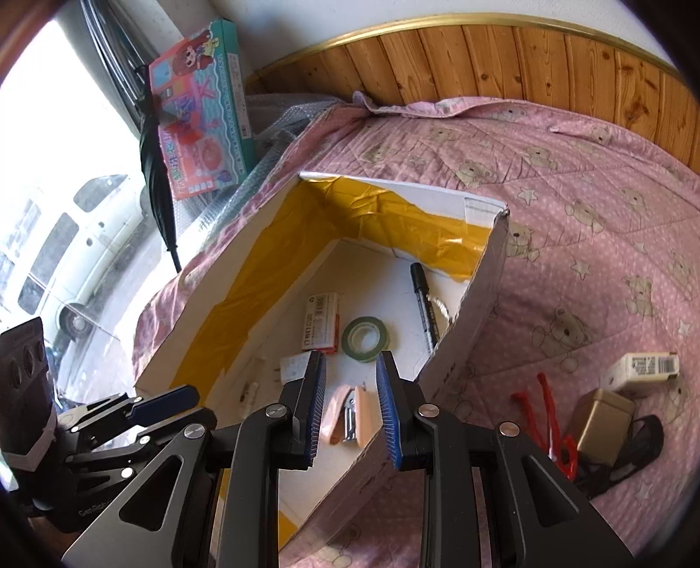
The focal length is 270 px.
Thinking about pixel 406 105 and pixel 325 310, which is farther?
pixel 406 105

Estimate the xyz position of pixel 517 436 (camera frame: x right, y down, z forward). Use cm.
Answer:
(5.0, 4.3, 5.9)

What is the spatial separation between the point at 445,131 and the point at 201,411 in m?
0.526

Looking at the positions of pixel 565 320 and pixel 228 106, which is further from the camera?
pixel 228 106

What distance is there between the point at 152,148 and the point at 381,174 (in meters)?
0.593

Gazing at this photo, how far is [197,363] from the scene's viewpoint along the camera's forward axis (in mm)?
266

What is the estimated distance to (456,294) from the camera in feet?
0.860

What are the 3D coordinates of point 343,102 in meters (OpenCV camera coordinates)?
(-0.007, -0.460, 0.546)

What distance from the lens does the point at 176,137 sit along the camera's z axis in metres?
0.555

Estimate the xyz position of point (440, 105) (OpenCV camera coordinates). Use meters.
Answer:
(0.190, -0.376, 0.430)

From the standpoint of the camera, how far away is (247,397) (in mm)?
282

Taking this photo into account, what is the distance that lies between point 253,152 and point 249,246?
0.457 m

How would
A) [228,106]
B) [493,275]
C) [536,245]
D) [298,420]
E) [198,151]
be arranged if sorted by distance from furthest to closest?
[198,151] → [228,106] → [536,245] → [493,275] → [298,420]

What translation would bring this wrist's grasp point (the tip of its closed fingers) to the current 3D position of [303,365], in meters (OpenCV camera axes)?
(-0.045, 0.041, 0.135)

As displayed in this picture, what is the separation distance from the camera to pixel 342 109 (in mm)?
497

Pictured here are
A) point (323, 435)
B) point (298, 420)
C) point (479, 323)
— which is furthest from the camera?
point (323, 435)

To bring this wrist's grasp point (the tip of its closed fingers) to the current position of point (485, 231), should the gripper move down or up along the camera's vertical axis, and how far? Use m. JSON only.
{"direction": "up", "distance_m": 0.081}

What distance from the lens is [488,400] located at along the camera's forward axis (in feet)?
0.649

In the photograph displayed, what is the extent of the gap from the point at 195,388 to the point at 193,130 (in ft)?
2.254

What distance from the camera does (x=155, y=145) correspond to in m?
0.492

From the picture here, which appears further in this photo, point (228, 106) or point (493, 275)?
point (228, 106)

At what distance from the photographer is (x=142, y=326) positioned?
43.5 cm

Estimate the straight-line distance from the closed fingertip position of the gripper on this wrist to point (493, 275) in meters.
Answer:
0.116

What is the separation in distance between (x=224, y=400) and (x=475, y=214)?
1.118 ft

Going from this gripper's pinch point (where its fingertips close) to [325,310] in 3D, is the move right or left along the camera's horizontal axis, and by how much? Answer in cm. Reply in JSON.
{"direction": "left", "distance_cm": 2.5}

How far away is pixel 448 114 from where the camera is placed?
418 mm

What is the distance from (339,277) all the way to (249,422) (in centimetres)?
27.0
